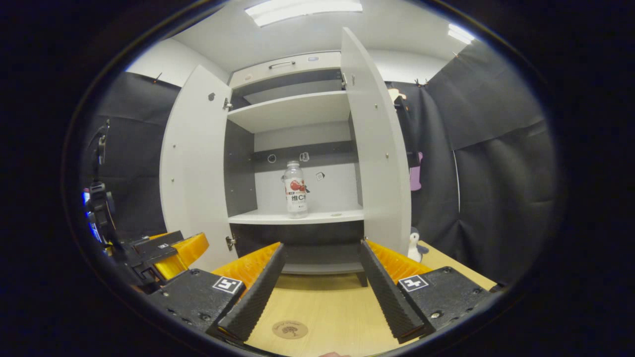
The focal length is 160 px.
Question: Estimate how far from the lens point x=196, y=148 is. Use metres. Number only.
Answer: 0.357

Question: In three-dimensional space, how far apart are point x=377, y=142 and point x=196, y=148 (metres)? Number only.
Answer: 0.473

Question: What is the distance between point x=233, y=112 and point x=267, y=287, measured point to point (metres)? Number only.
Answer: 0.629

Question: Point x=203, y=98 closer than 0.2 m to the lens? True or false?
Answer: false

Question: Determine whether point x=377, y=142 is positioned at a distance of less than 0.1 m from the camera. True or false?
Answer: false

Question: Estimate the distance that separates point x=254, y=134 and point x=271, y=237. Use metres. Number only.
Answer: 0.628

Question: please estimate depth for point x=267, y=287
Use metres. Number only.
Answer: 0.082

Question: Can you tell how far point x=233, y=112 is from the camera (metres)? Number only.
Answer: 0.490

